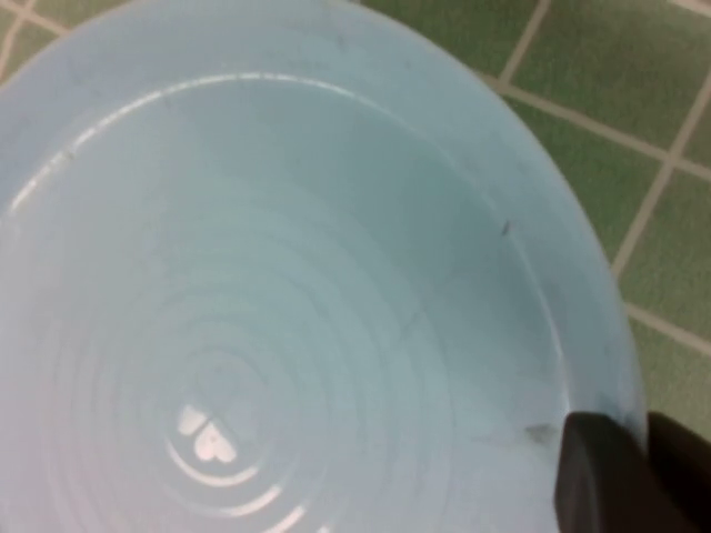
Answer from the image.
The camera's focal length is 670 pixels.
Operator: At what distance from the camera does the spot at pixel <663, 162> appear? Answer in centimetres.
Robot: 17.0 cm.
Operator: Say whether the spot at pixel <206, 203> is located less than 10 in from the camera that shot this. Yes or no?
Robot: Yes.
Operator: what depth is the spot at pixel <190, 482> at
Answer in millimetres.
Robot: 157 mm.
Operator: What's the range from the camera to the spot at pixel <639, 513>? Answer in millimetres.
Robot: 81 mm.
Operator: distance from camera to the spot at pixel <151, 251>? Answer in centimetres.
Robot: 16.3 cm.
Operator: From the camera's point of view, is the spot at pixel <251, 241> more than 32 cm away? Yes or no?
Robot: No.
